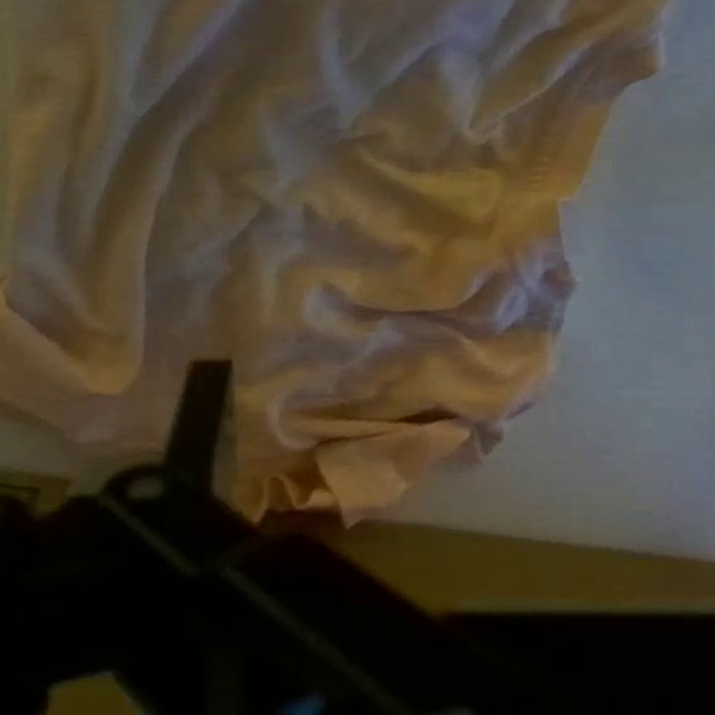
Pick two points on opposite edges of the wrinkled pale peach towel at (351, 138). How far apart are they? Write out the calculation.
Physical size: about 25.7 cm
Edges: (14, 91), (583, 171)
Size in the image = sqrt((583 - 14)^2 + (171 - 91)^2) = 575 px
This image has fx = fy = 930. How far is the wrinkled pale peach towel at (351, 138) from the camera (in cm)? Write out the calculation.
Distance from the camera = focal length * physical size / size in the image = 930 * 25.7 / 575 = 41.6 cm
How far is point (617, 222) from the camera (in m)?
0.436
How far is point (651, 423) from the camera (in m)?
0.482
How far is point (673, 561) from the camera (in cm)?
51.6
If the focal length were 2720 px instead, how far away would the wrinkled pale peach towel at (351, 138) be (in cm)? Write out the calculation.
Distance from the camera = focal length * physical size / size in the image = 2720 * 25.7 / 575 = 121.6 cm
